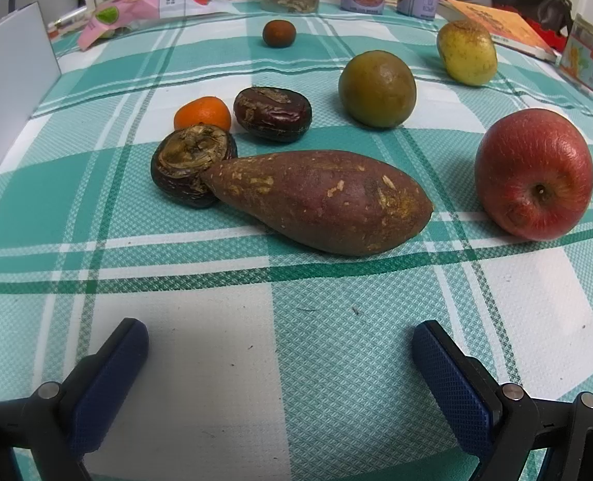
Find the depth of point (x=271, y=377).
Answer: 0.103 metres
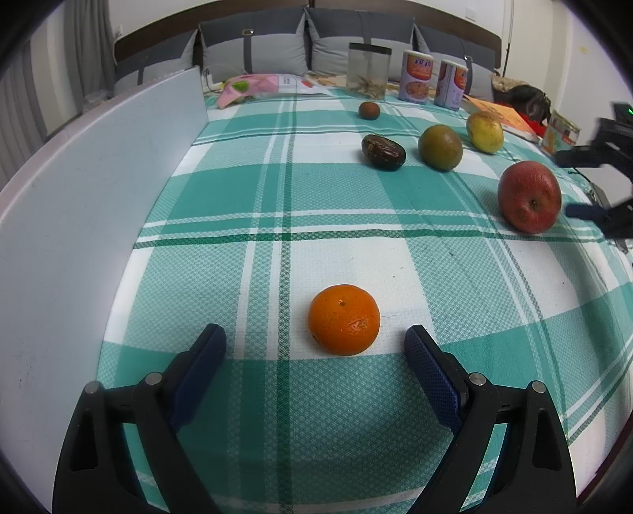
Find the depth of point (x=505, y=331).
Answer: 0.110 metres
